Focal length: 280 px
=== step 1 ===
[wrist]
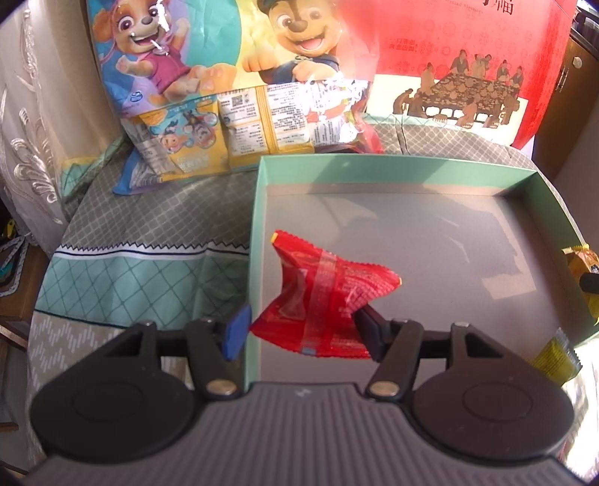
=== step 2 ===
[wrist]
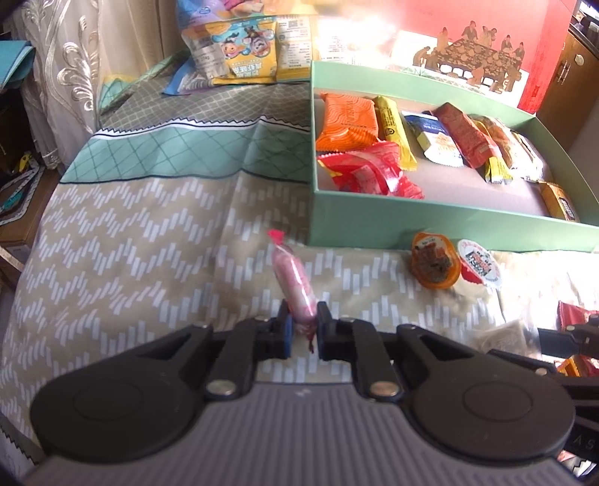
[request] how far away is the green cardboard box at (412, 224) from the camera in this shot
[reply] About 0.179 m.
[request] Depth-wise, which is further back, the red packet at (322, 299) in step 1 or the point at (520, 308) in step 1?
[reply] The point at (520, 308) in step 1 is further away.
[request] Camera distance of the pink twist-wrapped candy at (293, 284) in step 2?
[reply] I'd say 0.131 m.
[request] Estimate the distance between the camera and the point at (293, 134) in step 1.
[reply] Around 0.307 m.
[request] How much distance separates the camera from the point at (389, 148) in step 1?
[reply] Maybe 0.379 m.
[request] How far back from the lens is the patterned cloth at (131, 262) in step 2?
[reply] About 0.190 m from the camera.
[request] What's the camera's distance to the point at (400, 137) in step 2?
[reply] Roughly 0.254 m.
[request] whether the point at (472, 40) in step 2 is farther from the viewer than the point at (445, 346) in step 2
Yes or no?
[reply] yes
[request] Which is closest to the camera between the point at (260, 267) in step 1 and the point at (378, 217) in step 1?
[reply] The point at (260, 267) in step 1 is nearer the lens.
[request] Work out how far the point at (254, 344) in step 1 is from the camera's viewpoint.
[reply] That's 0.189 m.
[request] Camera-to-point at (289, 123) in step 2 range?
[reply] The camera is 0.290 m from the point at (289, 123) in step 2.
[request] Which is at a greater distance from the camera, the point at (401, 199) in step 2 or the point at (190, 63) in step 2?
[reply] I think the point at (190, 63) in step 2.
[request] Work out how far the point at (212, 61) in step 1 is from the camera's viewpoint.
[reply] I'd estimate 0.253 m.
